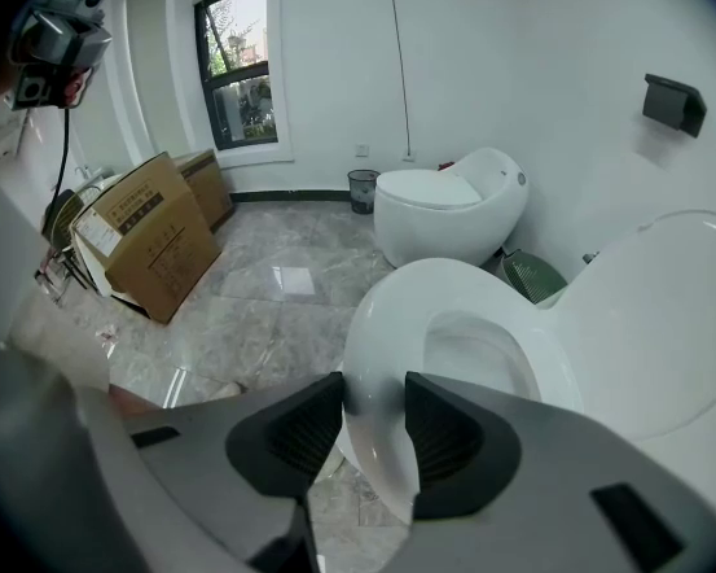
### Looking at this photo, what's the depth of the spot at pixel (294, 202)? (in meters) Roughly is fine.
1.59 m

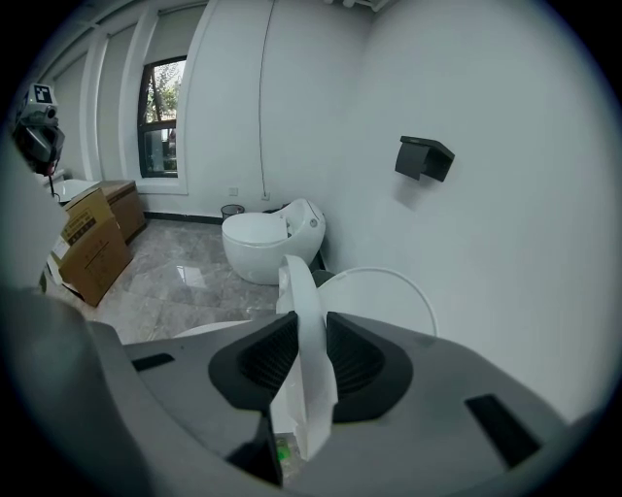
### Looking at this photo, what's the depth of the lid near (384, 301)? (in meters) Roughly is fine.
0.23 m

